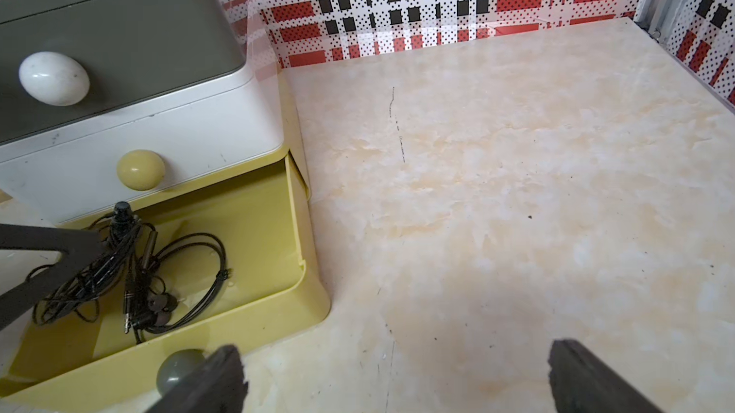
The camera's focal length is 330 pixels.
Using clock directions with 12 straight ahead, is the white knob at (53, 77) nearer 9 o'clock or 3 o'clock for someone in front of the camera facing it?

3 o'clock

If a hook dragged the white knob at (53, 77) horizontally until it reached the nearer side edge of the picture, would it move left or right?

left

Was the camera aimed too far left to have the drawer at (214, 132) centred?

no

Imagine wiping the image blank with a sideways stroke beginning at the left border. Does the drawer at (214, 132) vanish ahead of the centre point?

yes

